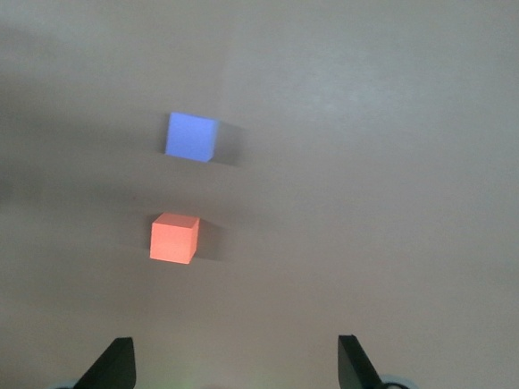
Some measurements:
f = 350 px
tool tip to the blue block located at (192, 133): 15.0in
the orange block located at (174, 232) left or right of hand: left
forward reach from the fingertips to the orange block located at (174, 232): 14.6in
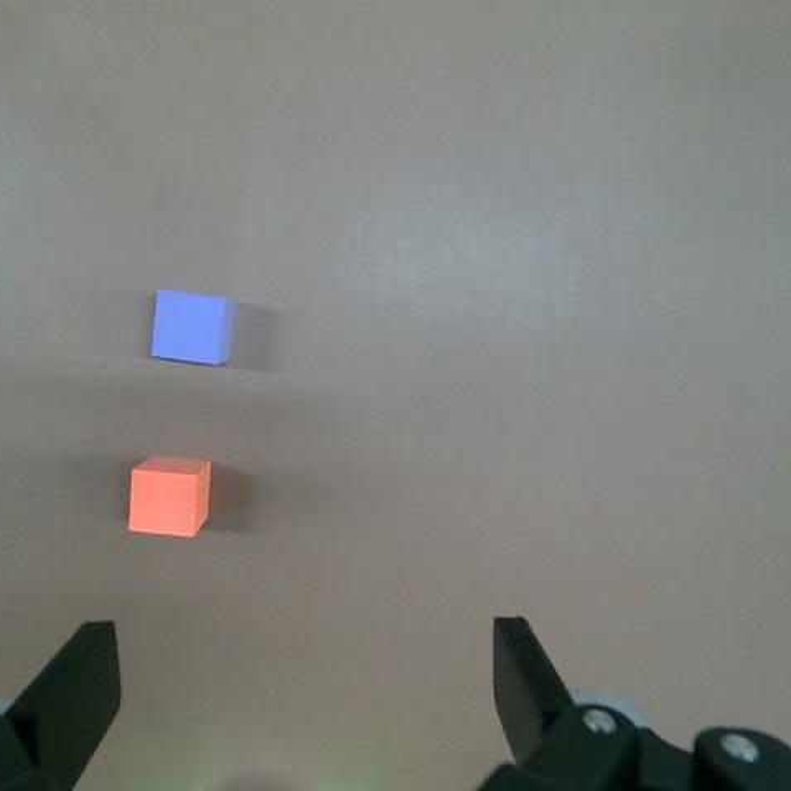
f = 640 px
tool tip to the blue block: 17.6in
